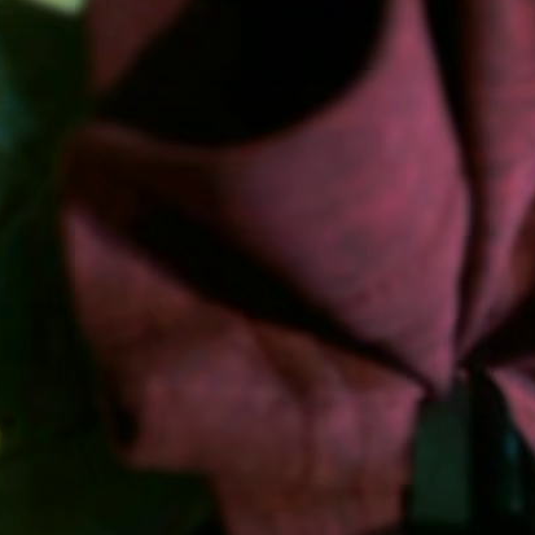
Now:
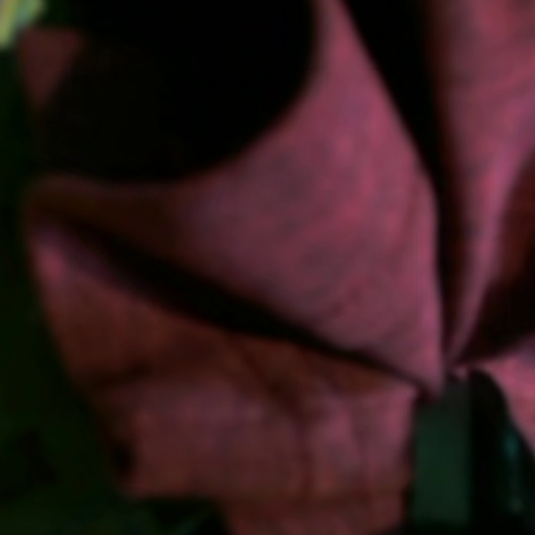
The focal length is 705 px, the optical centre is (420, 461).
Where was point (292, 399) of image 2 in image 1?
moved
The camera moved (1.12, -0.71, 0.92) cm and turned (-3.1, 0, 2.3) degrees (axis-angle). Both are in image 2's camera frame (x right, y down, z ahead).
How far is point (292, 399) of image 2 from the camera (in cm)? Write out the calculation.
Same point in image 1: it moved, so can't triangulate
Depth ≈ 9.2 cm
